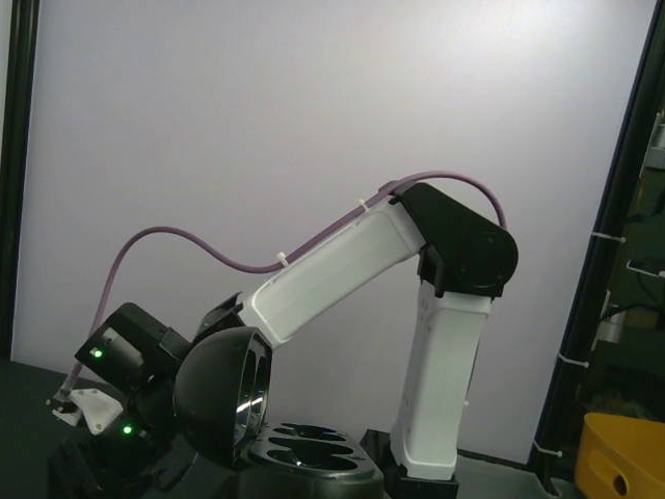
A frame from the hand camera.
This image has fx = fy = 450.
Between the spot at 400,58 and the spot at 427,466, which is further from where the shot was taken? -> the spot at 400,58
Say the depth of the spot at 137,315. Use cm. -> approx. 41.2 centimeters
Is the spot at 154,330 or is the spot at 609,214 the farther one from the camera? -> the spot at 609,214
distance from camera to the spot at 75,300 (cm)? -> approx. 82.2 centimeters
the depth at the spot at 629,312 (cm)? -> approx. 74.9 centimeters
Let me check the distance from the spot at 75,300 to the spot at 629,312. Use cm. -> approx. 96.3 centimeters
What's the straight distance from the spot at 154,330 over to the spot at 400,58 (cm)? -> approx. 57.4 centimeters
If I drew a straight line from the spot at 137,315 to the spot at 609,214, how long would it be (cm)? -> approx. 69.2 centimeters
